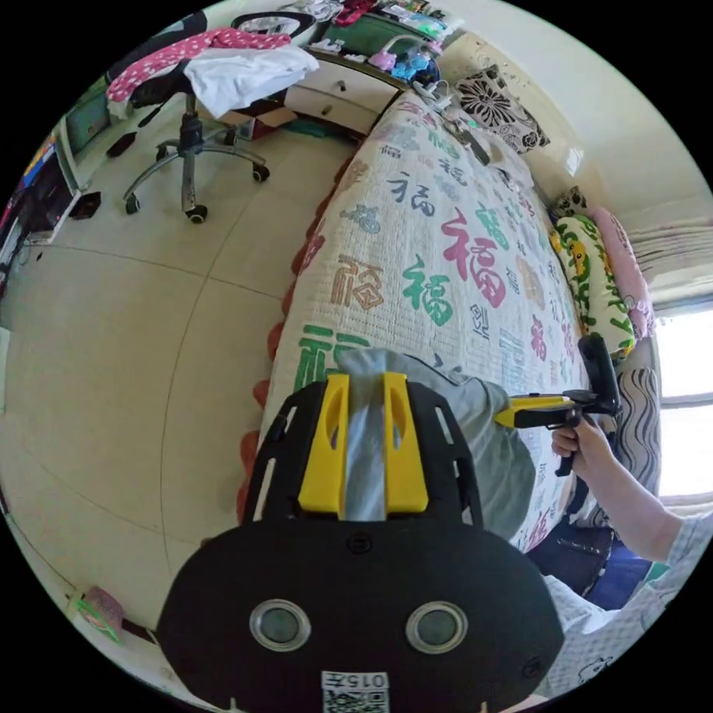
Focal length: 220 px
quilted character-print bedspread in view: true
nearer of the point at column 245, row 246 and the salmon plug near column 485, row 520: not in this picture
